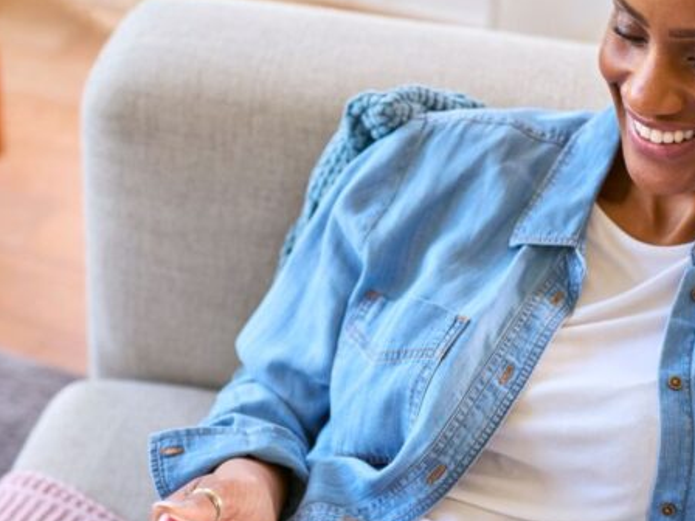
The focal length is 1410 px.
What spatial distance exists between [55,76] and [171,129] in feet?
5.24

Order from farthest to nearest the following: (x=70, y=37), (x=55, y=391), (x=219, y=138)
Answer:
1. (x=70, y=37)
2. (x=55, y=391)
3. (x=219, y=138)

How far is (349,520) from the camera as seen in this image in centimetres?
112

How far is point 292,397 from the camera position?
1.21 metres

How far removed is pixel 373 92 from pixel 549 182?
0.67 feet

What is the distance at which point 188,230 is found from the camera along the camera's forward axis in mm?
1407

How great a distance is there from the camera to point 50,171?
2586 mm

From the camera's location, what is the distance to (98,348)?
151 centimetres

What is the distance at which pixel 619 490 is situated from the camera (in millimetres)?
1079

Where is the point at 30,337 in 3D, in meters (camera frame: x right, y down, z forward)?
(-0.49, 0.12, 2.20)

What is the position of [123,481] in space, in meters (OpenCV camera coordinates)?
(-0.21, 0.21, 1.36)

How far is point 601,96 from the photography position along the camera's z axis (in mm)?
1352

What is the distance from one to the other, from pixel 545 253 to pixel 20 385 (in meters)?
1.15

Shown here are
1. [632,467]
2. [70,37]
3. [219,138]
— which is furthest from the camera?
[70,37]

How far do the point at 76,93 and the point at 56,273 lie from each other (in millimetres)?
612

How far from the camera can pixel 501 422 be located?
43.8 inches

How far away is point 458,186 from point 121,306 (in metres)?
0.44

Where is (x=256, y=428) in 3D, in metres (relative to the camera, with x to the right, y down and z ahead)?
(-0.07, 0.14, 1.15)

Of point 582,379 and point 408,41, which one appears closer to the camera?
point 582,379

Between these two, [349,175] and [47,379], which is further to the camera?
[47,379]

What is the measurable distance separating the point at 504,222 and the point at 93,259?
483mm

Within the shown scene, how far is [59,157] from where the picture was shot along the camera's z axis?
2.63 metres

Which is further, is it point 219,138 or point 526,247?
point 219,138
